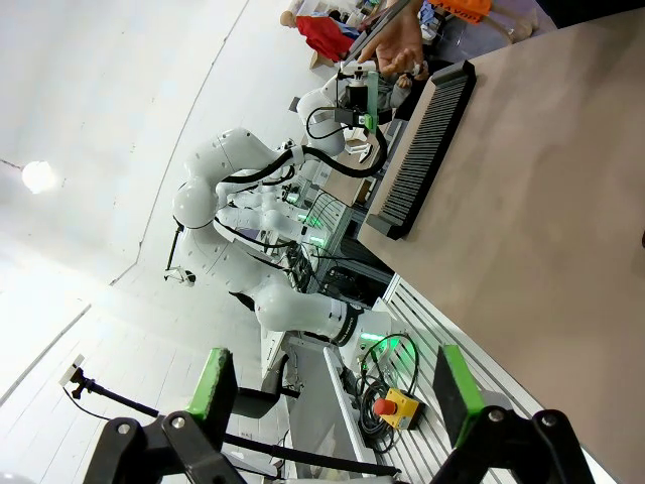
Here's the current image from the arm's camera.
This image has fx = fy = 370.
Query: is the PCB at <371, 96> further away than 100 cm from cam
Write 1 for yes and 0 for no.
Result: 0
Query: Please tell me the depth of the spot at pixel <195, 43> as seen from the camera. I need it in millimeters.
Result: 4287 mm
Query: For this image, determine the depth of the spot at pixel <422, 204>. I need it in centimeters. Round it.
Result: 82 cm
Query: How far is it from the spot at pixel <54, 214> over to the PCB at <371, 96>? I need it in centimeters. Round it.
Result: 558 cm
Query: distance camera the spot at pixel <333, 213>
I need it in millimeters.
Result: 2229 mm
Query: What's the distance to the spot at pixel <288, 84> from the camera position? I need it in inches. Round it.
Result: 187 in
